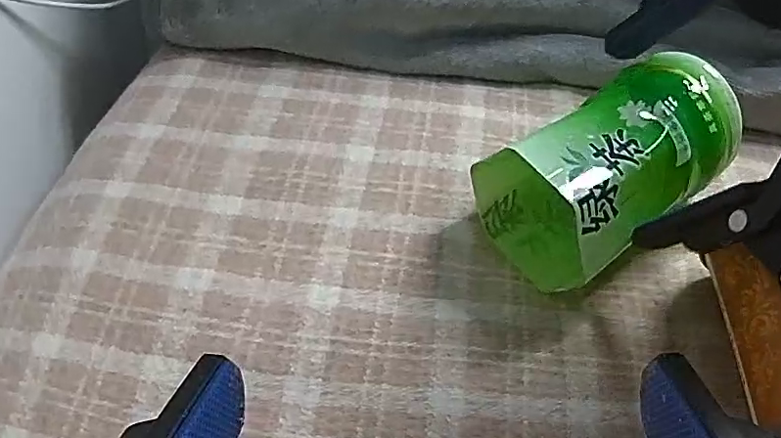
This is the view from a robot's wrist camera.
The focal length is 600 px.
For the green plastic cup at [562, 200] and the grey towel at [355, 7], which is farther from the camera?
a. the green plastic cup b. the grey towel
b

